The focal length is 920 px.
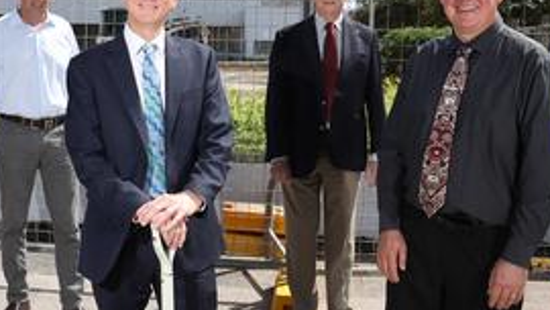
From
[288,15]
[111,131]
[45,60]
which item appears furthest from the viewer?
[288,15]

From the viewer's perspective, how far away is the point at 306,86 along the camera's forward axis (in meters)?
4.96

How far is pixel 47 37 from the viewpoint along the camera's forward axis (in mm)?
5101

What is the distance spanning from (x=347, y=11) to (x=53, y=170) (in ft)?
6.22

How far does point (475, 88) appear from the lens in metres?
3.26

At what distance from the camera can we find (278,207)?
7055 millimetres

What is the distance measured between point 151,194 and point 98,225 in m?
0.21

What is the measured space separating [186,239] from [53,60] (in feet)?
7.69

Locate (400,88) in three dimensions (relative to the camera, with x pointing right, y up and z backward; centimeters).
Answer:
(45, 24, -351)

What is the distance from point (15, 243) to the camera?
17.1 ft

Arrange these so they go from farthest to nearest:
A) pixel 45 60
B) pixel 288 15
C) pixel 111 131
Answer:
1. pixel 288 15
2. pixel 45 60
3. pixel 111 131

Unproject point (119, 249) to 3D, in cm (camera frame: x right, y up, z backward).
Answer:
(-52, -31, -302)

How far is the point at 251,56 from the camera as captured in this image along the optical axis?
610 centimetres

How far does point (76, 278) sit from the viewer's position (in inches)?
203

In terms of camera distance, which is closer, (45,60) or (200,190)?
(200,190)

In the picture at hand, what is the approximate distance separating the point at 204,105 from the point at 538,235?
121cm

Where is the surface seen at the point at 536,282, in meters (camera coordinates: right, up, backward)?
(1.80, -0.90, -6.76)

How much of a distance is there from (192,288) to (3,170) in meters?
2.43

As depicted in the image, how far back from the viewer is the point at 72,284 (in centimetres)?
515

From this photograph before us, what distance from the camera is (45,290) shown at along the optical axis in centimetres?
593

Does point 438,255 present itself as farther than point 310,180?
No

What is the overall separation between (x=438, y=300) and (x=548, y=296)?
126 inches

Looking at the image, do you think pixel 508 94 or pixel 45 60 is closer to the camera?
pixel 508 94
